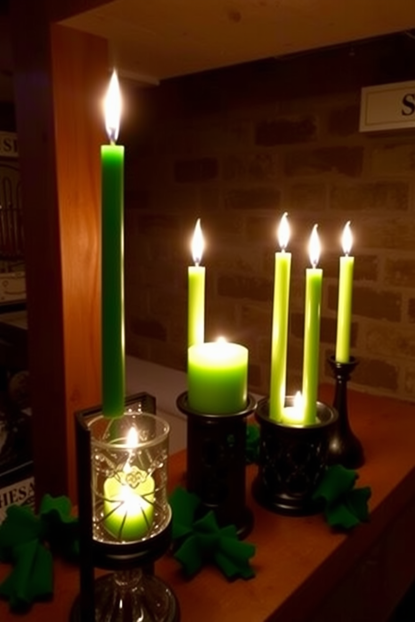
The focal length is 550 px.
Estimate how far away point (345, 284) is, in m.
0.800
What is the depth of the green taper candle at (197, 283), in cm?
66.3
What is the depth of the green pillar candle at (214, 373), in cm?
61.8
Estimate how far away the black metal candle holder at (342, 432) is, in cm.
81.2
